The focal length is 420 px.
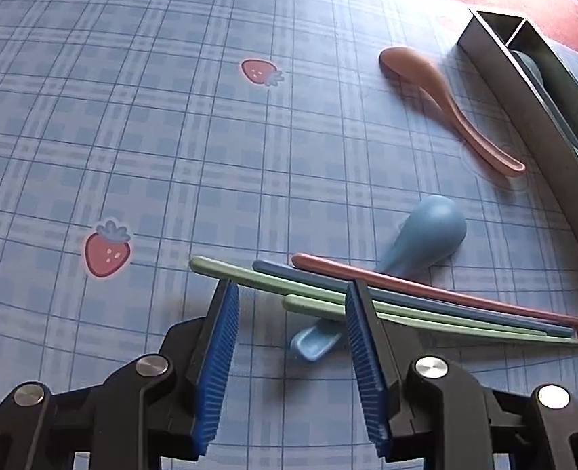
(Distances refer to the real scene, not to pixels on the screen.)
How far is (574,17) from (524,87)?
15.76 inches

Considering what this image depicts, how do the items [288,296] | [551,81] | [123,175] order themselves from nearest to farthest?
1. [288,296]
2. [123,175]
3. [551,81]

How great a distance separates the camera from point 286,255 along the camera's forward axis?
222mm

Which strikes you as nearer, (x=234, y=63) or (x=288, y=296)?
(x=288, y=296)

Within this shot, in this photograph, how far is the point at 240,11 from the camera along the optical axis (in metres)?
0.29

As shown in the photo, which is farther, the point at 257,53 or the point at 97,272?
the point at 257,53

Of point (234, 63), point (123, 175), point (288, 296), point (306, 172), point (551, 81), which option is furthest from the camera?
point (551, 81)

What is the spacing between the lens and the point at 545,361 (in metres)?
0.23

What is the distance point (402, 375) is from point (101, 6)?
0.32 metres

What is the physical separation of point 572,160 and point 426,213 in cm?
14.5

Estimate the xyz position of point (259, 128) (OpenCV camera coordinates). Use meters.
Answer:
(-0.018, -0.065, 0.251)

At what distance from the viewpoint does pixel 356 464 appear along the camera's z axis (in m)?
0.18

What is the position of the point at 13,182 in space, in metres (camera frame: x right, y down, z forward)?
(-0.157, -0.025, 0.199)

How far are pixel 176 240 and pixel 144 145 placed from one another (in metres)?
0.06

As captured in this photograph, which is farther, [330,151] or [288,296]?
[330,151]

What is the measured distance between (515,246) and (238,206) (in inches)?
7.48

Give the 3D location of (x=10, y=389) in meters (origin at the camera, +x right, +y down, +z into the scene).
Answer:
(-0.133, 0.079, 0.159)

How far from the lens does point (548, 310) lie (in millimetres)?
245

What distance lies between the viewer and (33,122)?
0.22 m

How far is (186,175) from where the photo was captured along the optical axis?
0.23 meters

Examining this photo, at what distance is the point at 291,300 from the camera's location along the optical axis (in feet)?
0.63

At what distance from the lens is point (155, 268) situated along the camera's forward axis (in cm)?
20.2

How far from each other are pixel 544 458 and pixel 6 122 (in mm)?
291
